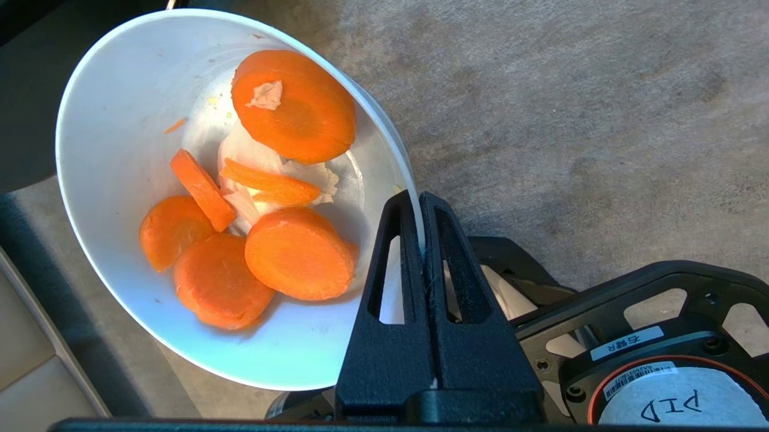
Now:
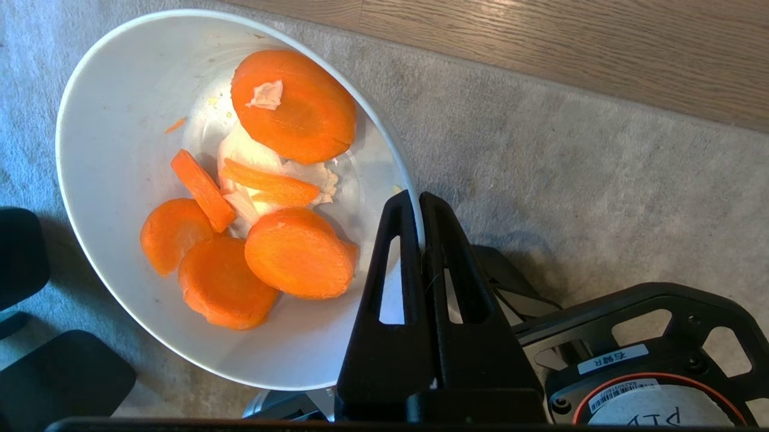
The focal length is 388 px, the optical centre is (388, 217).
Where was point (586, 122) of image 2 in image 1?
[643, 62]
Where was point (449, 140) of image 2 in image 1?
[492, 97]
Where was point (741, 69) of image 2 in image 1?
out of view
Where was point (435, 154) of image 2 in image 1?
[478, 114]
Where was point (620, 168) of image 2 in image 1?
[684, 110]
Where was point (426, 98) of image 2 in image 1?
[465, 54]
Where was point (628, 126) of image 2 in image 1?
[691, 62]
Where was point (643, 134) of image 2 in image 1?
[710, 68]
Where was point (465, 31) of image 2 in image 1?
out of view
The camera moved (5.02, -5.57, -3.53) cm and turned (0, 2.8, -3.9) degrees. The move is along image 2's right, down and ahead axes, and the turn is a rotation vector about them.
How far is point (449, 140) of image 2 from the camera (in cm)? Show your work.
In image 1: (492, 97)
Lens distortion: small
Corrected for the turn = (492, 97) rotated by (0, -2.8, 3.9) degrees = (480, 105)
Shift in y = 105 - 140 = -35 px
Pixels from centre = 105 - 217 = -112 px
Depth = (focal length * move down - pixels from centre * move ahead) / shift = (388 * (-5.57) - (-112) * (-3.53)) / (-35) = (-2161.16 - 395.36) / (-35) = -2556.52 / (-35) = 73.0 cm
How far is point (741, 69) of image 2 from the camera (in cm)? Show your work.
In image 1: out of view, so can't triangulate
Depth ~ 60.1 cm
